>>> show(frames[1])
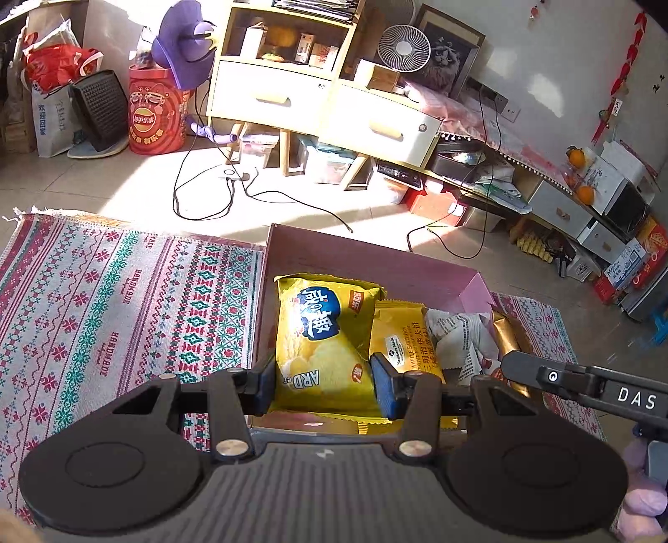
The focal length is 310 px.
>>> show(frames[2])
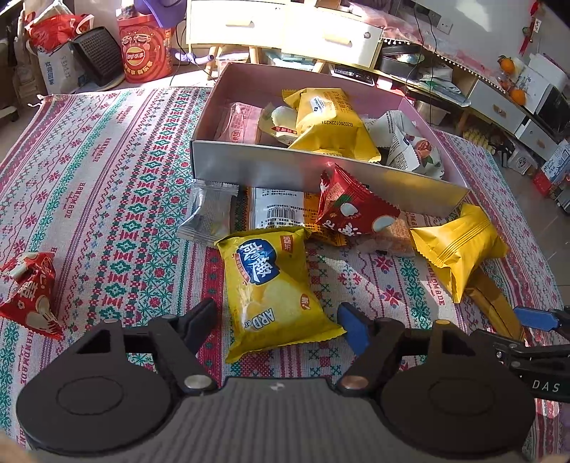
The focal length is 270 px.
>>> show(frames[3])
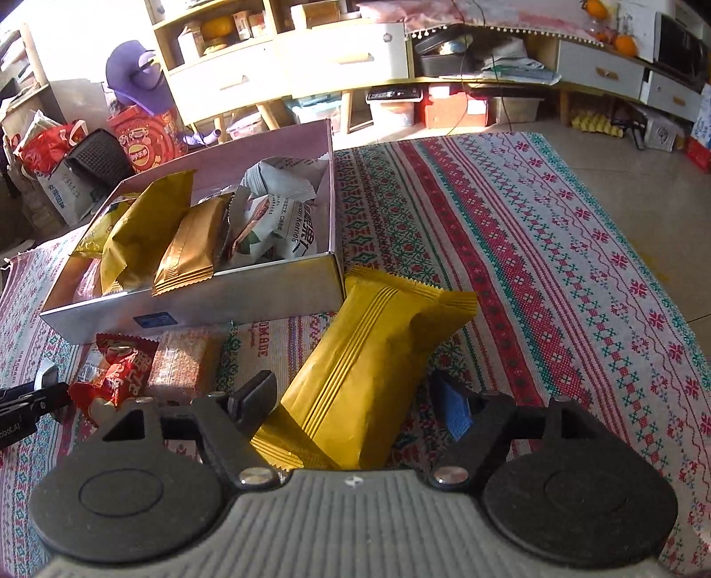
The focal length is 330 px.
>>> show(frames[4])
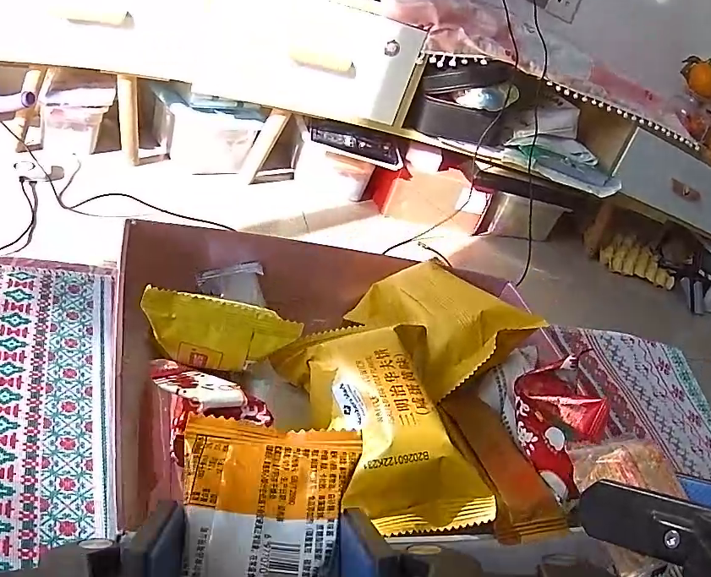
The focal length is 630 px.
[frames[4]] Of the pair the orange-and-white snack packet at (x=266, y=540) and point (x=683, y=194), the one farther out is point (x=683, y=194).
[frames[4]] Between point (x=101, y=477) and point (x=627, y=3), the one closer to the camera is point (x=101, y=477).
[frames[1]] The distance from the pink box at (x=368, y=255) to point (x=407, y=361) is 14.6 cm.
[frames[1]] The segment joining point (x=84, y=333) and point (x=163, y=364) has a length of 7.8 cm.
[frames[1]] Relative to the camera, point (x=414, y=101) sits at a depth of 88.9 cm.
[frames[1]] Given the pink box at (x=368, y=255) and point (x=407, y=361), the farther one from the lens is the pink box at (x=368, y=255).
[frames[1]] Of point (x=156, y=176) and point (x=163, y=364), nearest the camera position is point (x=163, y=364).
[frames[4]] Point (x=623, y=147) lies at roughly 131.1 cm from the camera.
